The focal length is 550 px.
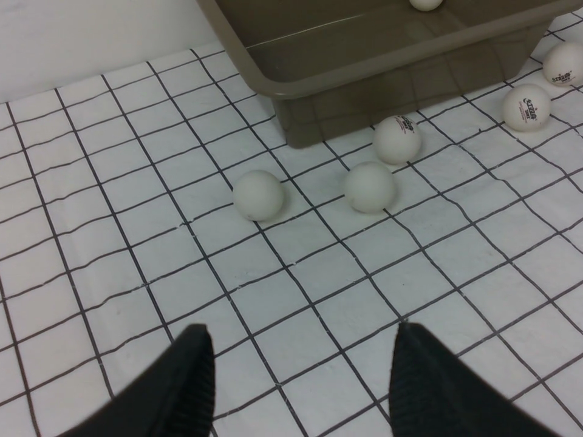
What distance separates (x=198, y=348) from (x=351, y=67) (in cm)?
34.7

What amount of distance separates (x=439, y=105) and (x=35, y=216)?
0.373m

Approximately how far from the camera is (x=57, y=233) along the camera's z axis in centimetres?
44.0

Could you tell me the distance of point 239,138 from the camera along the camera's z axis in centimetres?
50.4

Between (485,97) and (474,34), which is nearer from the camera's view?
(474,34)

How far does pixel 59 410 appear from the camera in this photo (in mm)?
346

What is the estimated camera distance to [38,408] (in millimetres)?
348

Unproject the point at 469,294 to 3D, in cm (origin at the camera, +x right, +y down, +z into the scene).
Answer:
(12.6, 5.4, 38.9)

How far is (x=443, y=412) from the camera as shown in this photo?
0.085 m

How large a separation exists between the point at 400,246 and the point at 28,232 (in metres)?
0.296

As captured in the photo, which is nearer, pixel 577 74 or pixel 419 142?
pixel 419 142

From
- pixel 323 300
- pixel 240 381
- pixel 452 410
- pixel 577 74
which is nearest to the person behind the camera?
pixel 452 410

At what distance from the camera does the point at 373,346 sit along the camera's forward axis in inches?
14.43

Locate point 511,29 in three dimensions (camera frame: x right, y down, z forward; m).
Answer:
(0.176, -0.152, 0.445)

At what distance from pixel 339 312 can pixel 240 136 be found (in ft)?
0.669

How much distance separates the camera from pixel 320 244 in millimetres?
422

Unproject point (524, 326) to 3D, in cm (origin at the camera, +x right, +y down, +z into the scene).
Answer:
(15.7, 7.3, 37.1)

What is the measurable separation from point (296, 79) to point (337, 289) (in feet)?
0.823

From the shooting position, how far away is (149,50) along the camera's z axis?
580 mm

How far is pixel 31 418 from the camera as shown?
34.4 cm

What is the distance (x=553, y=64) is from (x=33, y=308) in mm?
493

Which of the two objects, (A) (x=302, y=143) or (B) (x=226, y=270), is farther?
(A) (x=302, y=143)

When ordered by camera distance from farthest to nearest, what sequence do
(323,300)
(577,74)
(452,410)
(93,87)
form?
1. (93,87)
2. (577,74)
3. (323,300)
4. (452,410)
